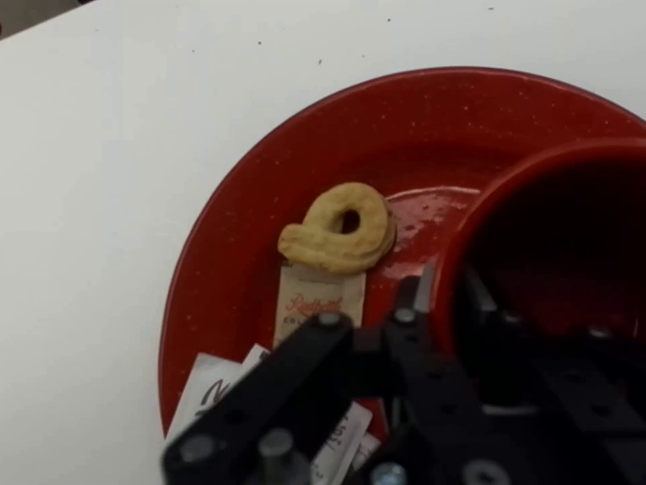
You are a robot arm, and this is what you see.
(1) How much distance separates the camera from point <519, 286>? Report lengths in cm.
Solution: Roughly 19.8 centimetres from the viewpoint.
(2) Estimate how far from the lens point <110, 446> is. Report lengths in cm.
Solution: About 25.3 centimetres from the camera.
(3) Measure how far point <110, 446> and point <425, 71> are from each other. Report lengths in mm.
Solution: They're about 238 millimetres apart.
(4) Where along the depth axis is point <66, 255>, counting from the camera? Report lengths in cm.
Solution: It's roughly 27.7 centimetres from the lens.
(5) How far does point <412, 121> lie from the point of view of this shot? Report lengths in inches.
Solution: 8.9 inches from the camera.
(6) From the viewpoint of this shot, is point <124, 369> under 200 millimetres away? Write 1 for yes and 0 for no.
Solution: 0
